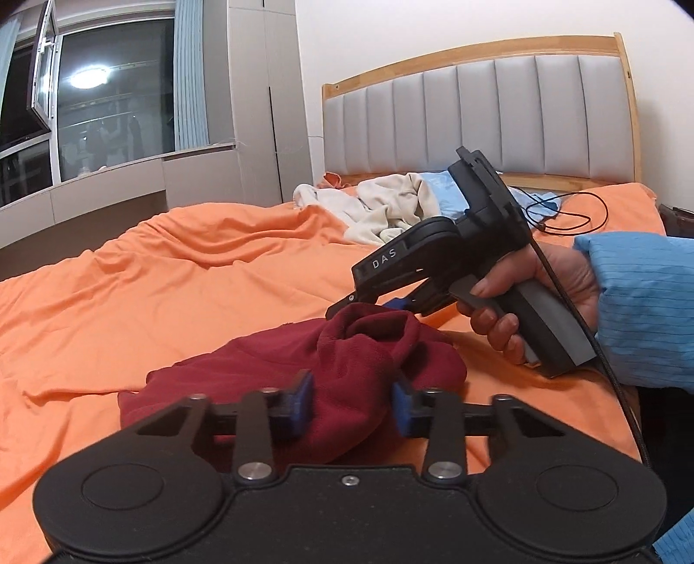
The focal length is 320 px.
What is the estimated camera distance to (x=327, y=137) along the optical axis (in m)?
1.535

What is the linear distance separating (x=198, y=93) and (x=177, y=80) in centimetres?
20.7

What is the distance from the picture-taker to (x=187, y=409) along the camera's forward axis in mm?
86

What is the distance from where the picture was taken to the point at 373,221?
2.578 ft

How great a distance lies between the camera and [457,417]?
85 mm

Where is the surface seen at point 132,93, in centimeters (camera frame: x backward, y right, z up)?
(-175.1, -176.4, 164.9)

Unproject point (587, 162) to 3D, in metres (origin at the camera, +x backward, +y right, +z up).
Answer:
(-0.751, 0.729, 0.425)

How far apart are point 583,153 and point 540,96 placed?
0.232 m

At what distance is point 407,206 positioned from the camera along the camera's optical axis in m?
0.763

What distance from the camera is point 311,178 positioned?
213.3 centimetres

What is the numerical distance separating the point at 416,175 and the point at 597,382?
2.177 feet

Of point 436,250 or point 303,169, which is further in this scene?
point 303,169

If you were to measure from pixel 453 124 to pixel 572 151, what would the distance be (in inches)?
17.87

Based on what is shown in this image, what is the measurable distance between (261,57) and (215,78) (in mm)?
339

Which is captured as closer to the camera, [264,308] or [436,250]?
[436,250]

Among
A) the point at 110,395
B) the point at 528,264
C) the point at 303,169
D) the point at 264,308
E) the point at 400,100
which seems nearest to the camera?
the point at 528,264

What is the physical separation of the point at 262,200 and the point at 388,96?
1.056 meters

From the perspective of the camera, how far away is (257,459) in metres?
0.065

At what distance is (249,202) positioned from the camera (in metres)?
1.863

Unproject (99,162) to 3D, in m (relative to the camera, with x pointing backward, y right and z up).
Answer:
(-1.734, -1.923, 1.037)

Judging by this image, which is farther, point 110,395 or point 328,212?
point 328,212

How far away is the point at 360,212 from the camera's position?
34.09 inches

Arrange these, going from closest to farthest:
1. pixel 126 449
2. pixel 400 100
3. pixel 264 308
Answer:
pixel 126 449 < pixel 264 308 < pixel 400 100
